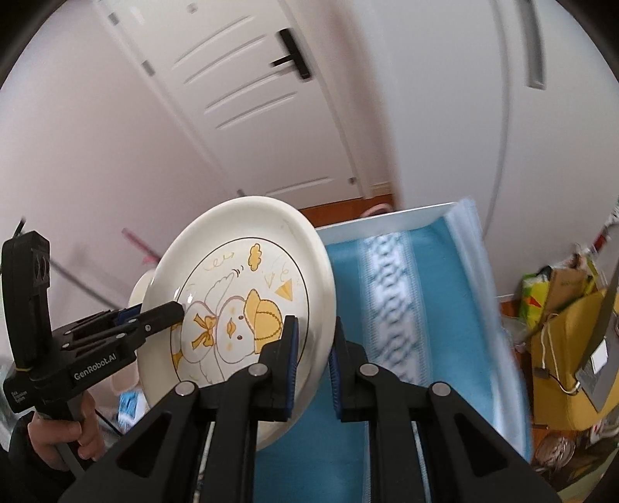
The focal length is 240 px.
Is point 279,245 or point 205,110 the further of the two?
point 205,110

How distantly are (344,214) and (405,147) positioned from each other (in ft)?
3.73

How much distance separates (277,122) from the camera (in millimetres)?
1101

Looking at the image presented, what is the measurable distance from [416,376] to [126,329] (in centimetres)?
27.9

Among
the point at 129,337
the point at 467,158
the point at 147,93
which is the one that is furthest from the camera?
the point at 147,93

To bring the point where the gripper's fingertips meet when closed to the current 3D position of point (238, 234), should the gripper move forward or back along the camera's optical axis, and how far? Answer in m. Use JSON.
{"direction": "forward", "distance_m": 0.034}

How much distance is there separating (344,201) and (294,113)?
67.9cm

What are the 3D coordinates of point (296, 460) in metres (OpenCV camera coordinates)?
(-0.016, 0.239, 0.212)

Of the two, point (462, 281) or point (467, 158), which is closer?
point (462, 281)

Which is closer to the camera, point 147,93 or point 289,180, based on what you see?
point 147,93

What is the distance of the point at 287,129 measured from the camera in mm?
1141

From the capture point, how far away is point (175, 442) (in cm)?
4.2

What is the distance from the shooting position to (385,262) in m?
0.31

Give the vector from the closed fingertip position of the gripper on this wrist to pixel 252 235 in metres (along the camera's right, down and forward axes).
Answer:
(-0.040, -0.054, 0.029)

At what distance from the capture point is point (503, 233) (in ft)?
1.56

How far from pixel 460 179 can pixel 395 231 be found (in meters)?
0.21

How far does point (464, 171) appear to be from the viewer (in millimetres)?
363

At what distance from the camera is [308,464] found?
0.673 feet

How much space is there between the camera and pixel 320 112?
3.389ft

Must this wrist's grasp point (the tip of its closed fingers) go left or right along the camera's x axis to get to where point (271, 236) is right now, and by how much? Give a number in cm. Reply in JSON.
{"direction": "left", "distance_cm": 2.5}

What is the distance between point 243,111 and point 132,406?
1.32 m

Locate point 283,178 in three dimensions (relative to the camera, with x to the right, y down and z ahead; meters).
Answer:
(-0.163, -0.533, 1.457)

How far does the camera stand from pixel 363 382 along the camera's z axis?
0.07 meters

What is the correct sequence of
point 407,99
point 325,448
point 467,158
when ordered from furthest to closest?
point 467,158 > point 407,99 > point 325,448

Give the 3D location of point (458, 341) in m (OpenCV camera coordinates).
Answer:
(0.171, 0.091, 0.223)

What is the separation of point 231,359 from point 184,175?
1.34 metres

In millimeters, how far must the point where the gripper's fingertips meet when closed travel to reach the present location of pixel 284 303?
21
